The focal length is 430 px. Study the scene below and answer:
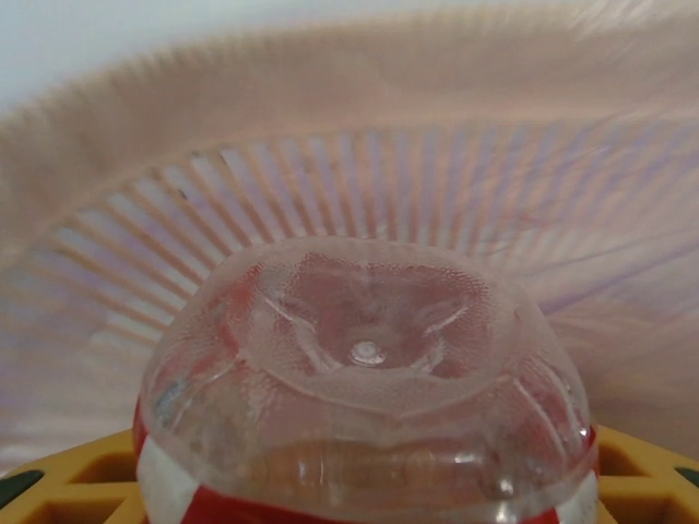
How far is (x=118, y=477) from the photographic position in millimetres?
67

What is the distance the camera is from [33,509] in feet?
0.180

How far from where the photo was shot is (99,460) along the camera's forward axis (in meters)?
0.066

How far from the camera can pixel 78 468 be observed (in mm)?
63

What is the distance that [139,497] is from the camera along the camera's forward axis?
2.30 inches

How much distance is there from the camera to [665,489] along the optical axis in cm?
5.6

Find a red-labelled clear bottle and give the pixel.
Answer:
(366, 371)

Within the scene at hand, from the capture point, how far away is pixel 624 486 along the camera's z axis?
0.187 feet

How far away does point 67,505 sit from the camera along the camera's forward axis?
0.056 meters

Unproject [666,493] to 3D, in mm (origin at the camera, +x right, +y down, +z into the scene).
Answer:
(42, 30, 55)
